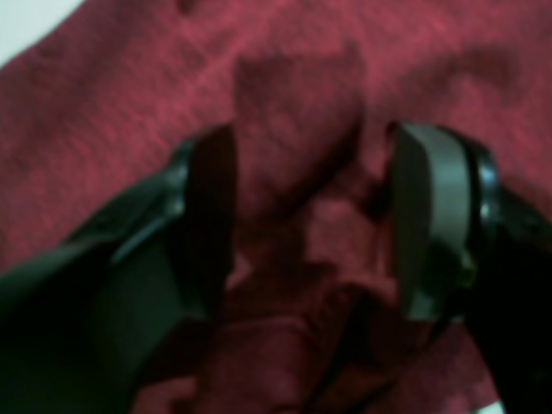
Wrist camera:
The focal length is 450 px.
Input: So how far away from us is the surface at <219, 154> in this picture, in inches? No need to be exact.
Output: 4 inches
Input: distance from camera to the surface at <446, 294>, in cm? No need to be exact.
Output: 9 centimetres
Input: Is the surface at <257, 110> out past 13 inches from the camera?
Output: No
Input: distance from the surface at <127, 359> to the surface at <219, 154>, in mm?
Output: 51 millimetres
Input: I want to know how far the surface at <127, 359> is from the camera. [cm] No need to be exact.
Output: 8 centimetres
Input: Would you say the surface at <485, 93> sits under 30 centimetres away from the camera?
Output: Yes
